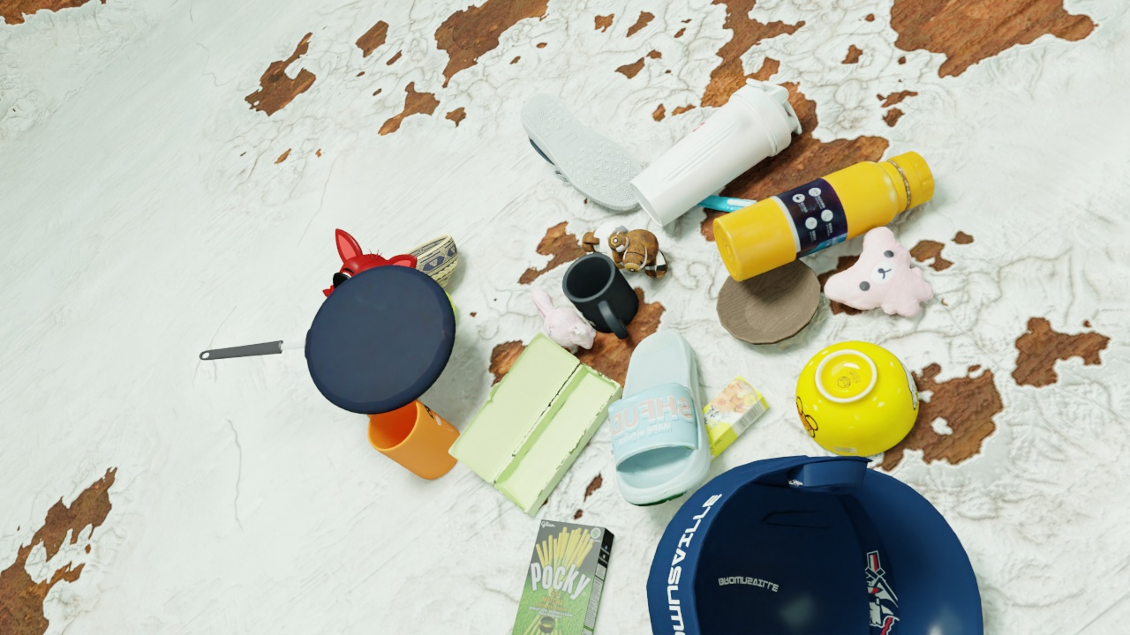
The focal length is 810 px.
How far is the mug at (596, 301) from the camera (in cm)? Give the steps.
Opposite edges: (568, 267), (628, 336)
Physical size across the line of sight: about 11.2 cm
Size in pixels = sqrt((628 - 568)^2 + (336 - 267)^2) = 91 px
Depth = focal length * physical size / size in pixels = 810 * 11.2 / 91 = 99.7 cm
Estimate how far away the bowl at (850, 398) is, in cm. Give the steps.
Opposite edges: (796, 398), (918, 398)
Physical size across the line of sight: about 12.2 cm
Size in pixels = 918 - 796 = 122 px
Depth = focal length * physical size / size in pixels = 810 * 12.2 / 122 = 81.0 cm
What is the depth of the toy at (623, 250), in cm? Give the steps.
Opposite edges: (581, 239), (666, 261)
Physical size across the line of sight: about 11.2 cm
Size in pixels = sqrt((666 - 581)^2 + (261 - 239)^2) = 88 px
Depth = focal length * physical size / size in pixels = 810 * 11.2 / 88 = 103.1 cm
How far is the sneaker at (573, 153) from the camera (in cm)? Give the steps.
Opposite edges: (521, 112), (638, 202)
Physical size across the line of sight: about 21.0 cm
Size in pixels = sqrt((638 - 521)^2 + (202 - 112)^2) = 148 px
Depth = focal length * physical size / size in pixels = 810 * 21.0 / 148 = 114.9 cm
